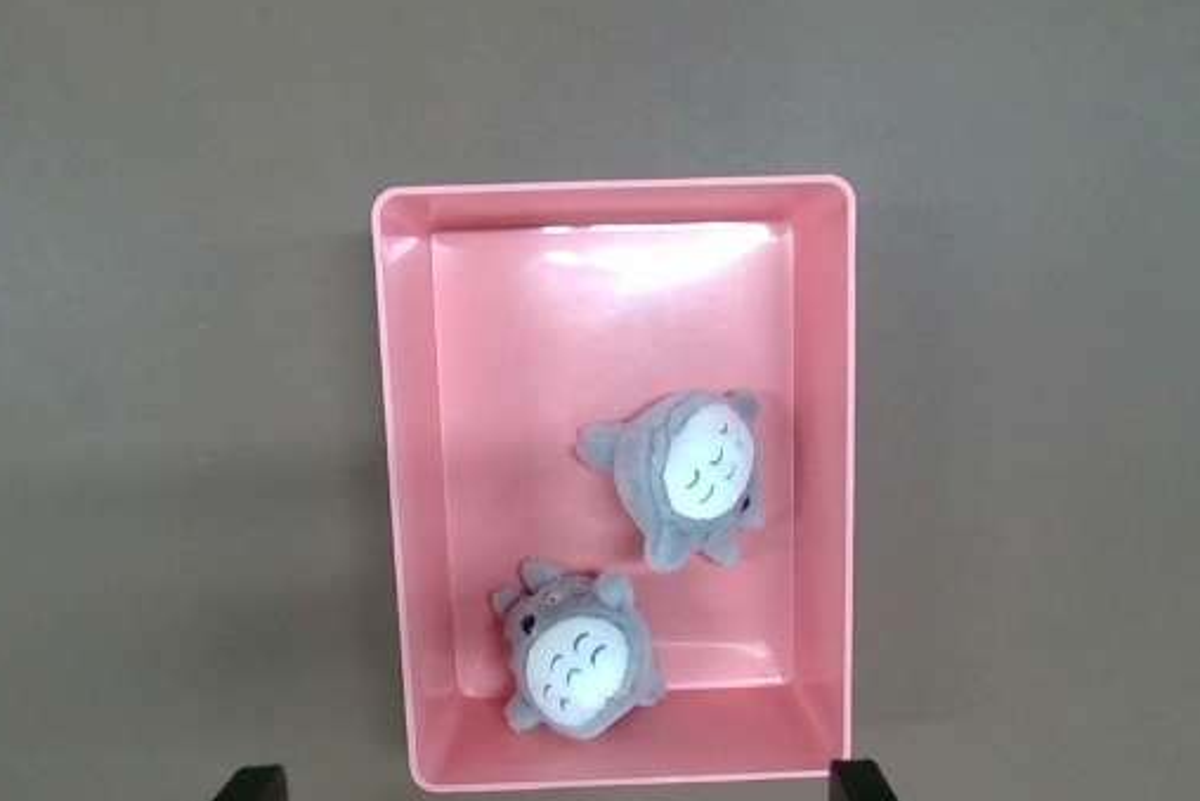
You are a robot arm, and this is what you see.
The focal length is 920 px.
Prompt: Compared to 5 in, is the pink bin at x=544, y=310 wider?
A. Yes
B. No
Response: A

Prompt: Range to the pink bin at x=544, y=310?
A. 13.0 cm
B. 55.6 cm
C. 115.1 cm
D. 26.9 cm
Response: B

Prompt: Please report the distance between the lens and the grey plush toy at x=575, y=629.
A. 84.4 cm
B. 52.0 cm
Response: B

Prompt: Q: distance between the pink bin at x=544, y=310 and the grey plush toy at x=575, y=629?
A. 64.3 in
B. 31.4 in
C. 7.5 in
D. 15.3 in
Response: C

